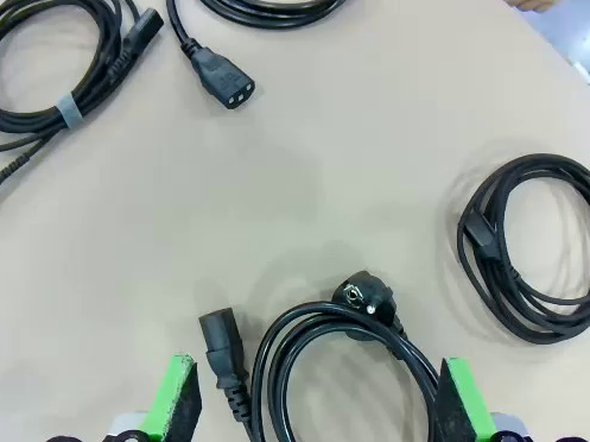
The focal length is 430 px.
The point at column 215, row 385 or the point at column 451, row 35, which one's closer?
The point at column 215, row 385.
Estimate the true distance between the point at column 215, row 385 and the point at column 528, row 390. [inches] Roughly is fine. Don't use digits.
Nine inches.
Tell which is farther away: the point at column 162, row 203 or the point at column 477, row 27.
The point at column 477, row 27.
Is the distance from the camera to the point at column 528, row 390 smaller than the distance from the camera to the point at column 76, row 381? Answer yes or no.
No.
